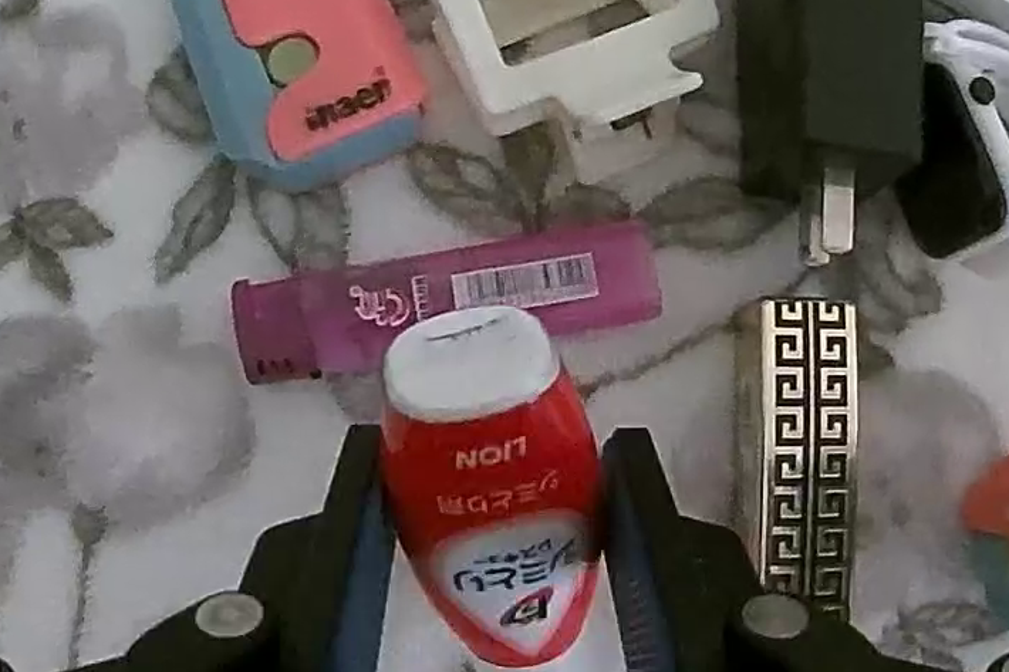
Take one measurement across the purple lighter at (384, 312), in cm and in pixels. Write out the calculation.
Actual size ≈ 8.1 cm
Edges: (237, 337), (654, 268)
Size in pixels = sqrt((654 - 237)^2 + (337 - 268)^2) = 423 px
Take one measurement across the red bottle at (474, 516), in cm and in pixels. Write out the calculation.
Actual size ≈ 2.6 cm
Edges: (397, 530), (599, 494)
Size in pixels = sqrt((599 - 397)^2 + (530 - 494)^2) = 205 px
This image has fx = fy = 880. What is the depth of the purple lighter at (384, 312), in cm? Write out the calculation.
Depth = focal length * actual size / size in pixels = 880 * 8.1 / 423 = 16.9 cm
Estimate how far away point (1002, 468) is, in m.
0.152
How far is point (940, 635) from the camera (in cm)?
15.3
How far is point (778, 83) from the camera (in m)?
0.154
